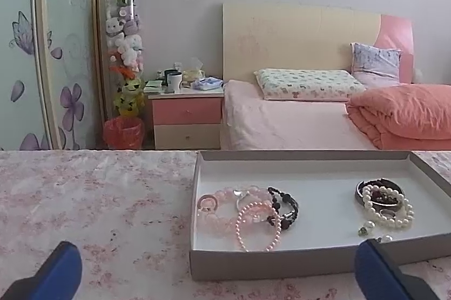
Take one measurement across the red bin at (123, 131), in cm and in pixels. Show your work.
Actual size ~ 27.3 cm
Edges: (102, 132), (145, 133)
Size in the image = sqrt((145 - 102)**2 + (133 - 132)**2) = 43 px
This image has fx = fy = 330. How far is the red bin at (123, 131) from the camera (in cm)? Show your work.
Depth = focal length * actual size / size in the image = 330 * 27.3 / 43 = 209.5 cm
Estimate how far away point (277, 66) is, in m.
2.24
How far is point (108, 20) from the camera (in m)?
1.94
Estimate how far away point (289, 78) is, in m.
1.99
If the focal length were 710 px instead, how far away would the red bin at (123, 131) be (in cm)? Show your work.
Depth = focal length * actual size / size in the image = 710 * 27.3 / 43 = 450.8 cm
